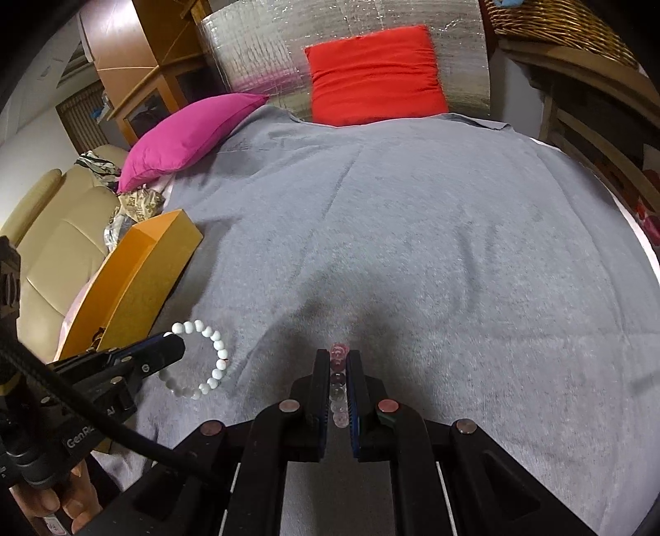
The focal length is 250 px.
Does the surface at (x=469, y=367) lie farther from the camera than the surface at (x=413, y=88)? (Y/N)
N
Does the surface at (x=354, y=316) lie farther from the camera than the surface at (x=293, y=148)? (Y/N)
N
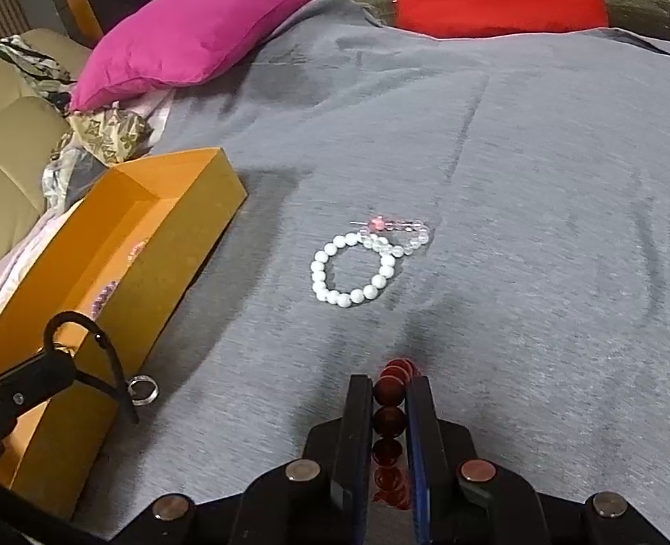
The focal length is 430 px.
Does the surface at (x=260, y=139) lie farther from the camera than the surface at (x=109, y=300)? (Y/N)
Y
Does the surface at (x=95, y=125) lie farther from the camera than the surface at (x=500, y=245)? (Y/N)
Y
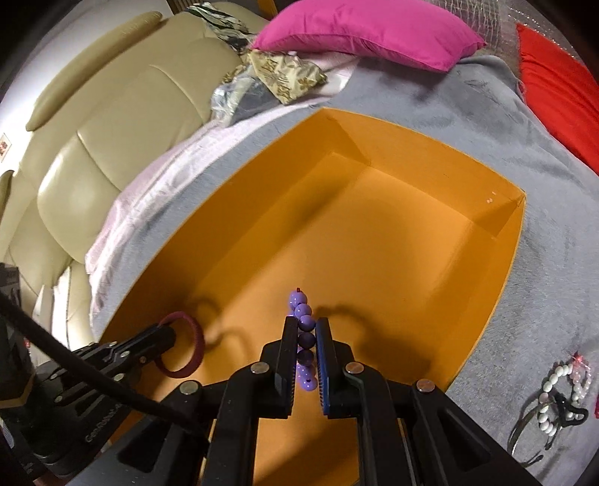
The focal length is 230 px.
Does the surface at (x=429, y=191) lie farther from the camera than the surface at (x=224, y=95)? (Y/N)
N
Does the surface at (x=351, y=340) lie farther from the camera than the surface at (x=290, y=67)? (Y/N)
N
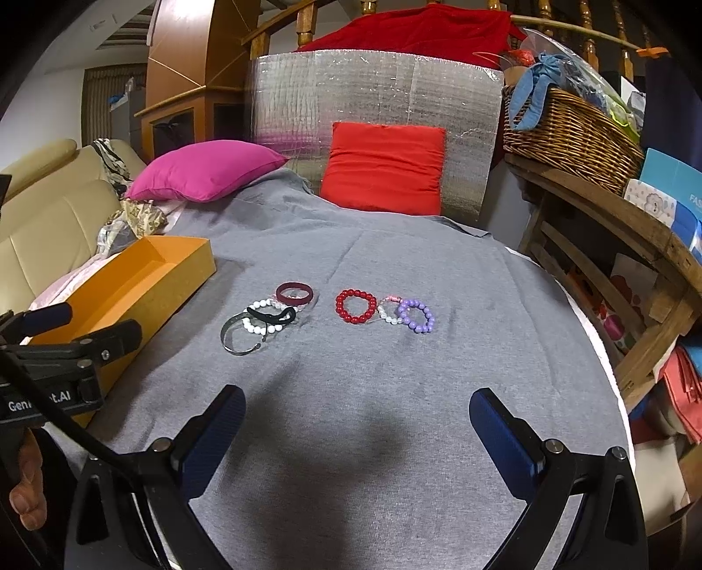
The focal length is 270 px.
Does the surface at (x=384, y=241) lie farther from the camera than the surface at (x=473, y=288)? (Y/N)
Y
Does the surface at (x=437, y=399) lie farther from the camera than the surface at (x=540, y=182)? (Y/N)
N
